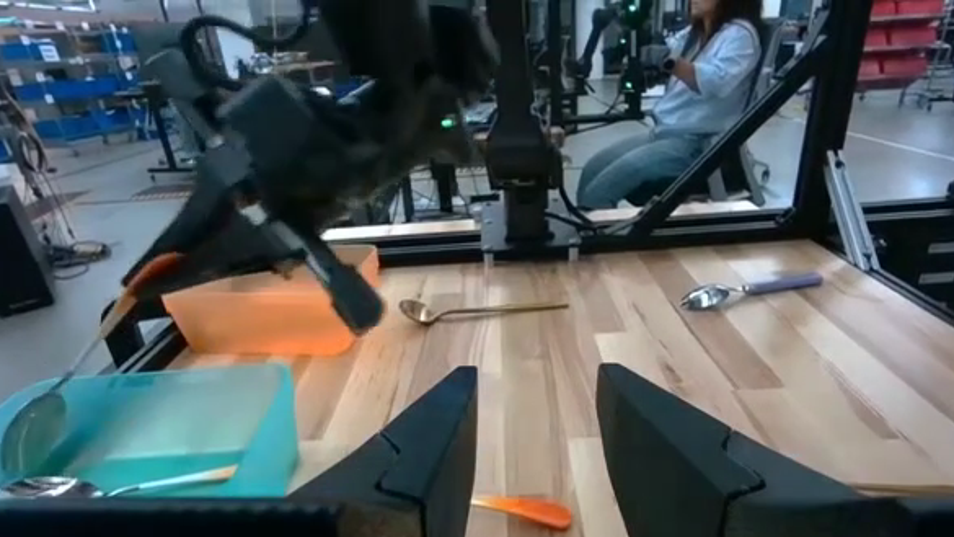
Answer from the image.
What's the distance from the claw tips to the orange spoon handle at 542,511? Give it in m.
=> 0.226
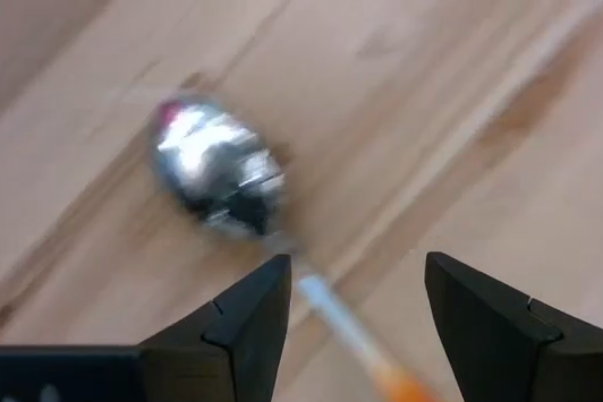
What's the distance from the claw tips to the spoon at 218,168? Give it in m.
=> 0.056
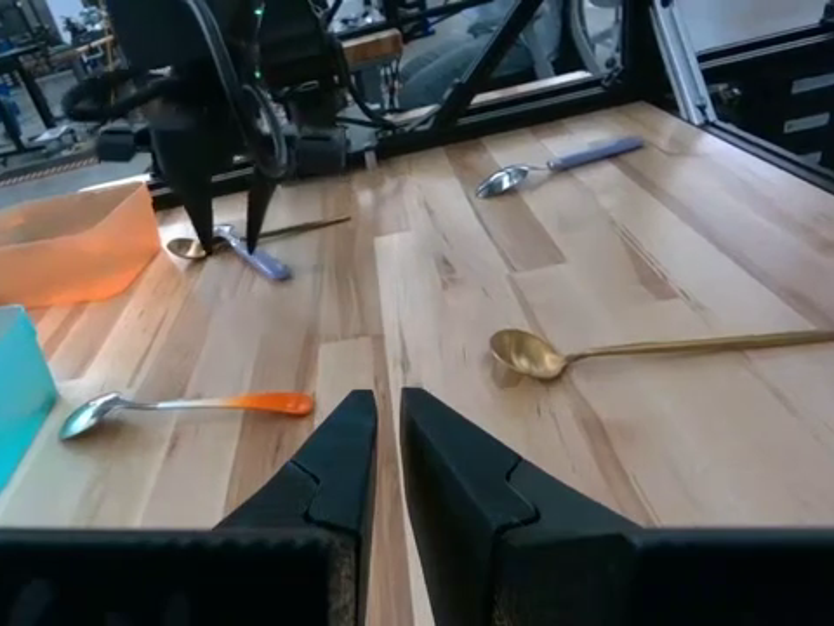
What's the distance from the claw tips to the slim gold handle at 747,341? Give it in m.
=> 0.265
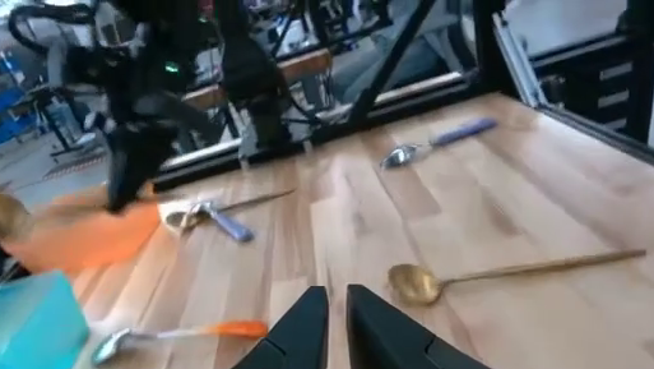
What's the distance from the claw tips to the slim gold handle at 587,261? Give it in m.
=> 0.268
